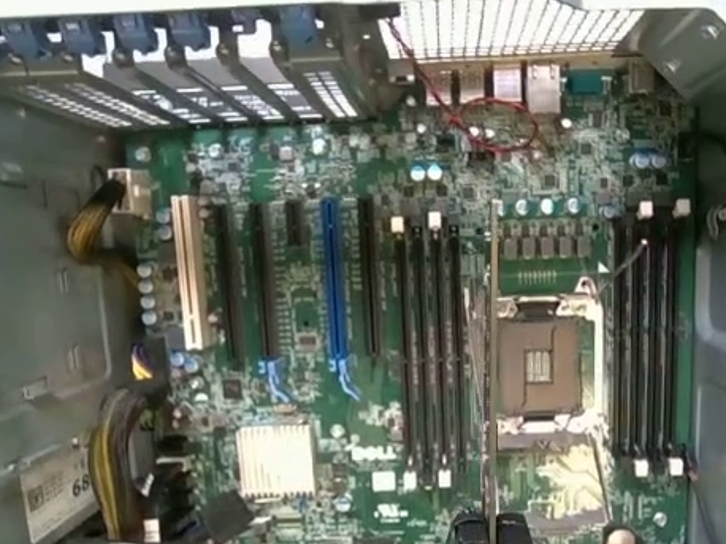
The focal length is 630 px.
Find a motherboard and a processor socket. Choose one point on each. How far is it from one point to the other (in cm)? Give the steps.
Motherboard: at (314, 494), depth ≈ 37.8 cm
Processor socket: at (542, 373), depth ≈ 36.6 cm
Difference across the image ≈ 15.5 cm
Depth difference = 37.8 - 36.6 = 1.2 cm
Straight-line distance = sqrt(difference across the image^2 + depth difference^2) = sqrt(15.5^2 + 1.2^2) = 15.5 cm
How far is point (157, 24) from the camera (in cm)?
23.0
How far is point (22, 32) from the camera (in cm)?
22.7
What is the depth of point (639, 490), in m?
0.378
